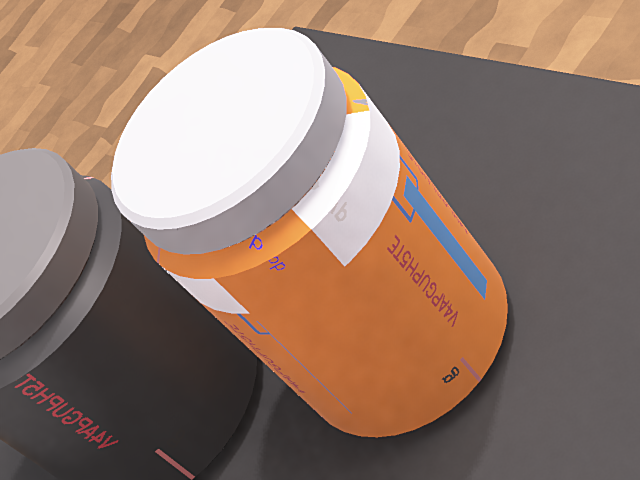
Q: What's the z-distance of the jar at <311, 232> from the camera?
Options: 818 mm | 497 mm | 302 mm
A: 302 mm
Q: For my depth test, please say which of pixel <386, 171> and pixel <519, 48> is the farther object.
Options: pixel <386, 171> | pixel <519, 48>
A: pixel <519, 48>
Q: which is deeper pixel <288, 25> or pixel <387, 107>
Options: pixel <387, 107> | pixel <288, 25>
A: pixel <288, 25>
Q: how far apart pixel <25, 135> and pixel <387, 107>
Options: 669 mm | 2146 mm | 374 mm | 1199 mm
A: 2146 mm
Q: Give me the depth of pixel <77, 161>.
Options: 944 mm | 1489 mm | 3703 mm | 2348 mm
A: 2348 mm
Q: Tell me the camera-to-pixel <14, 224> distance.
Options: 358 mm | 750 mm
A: 358 mm
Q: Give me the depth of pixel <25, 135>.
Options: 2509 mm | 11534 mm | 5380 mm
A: 2509 mm
